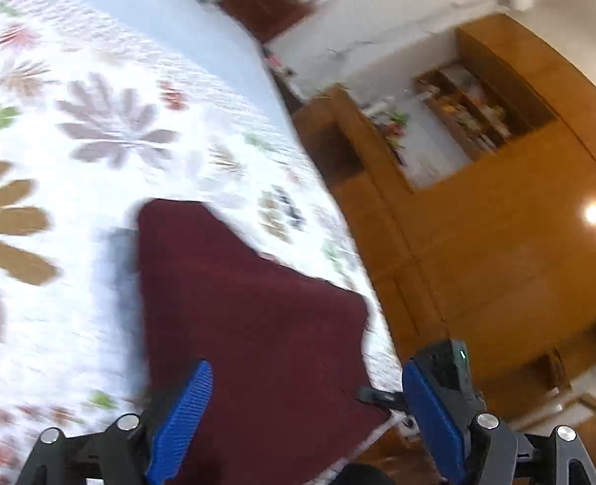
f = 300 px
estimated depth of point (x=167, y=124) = 0.33 m
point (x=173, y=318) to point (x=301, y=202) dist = 0.44 m
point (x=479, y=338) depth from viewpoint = 1.21 m
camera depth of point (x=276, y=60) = 1.76 m
